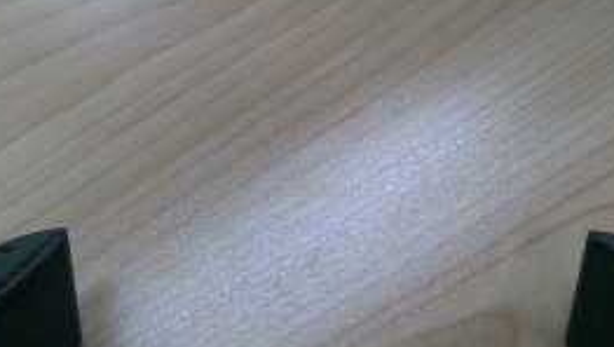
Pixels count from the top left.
**the depth at point (310, 298)?
a. 10.1 centimeters b. 5.1 centimeters**
a. 10.1 centimeters

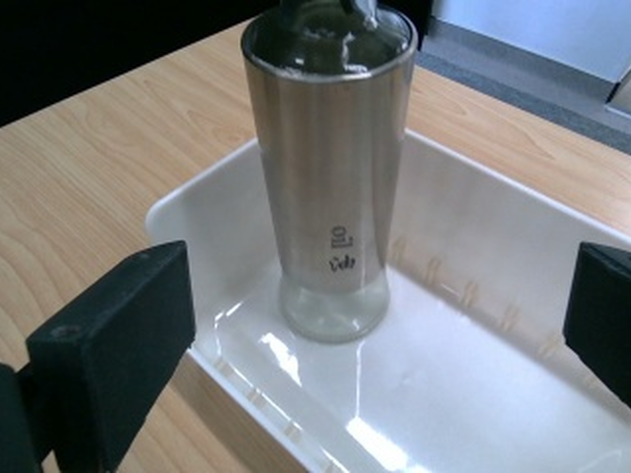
**the depth at point (101, 87)?
a. 42.6 centimeters b. 60.6 centimeters**
a. 42.6 centimeters

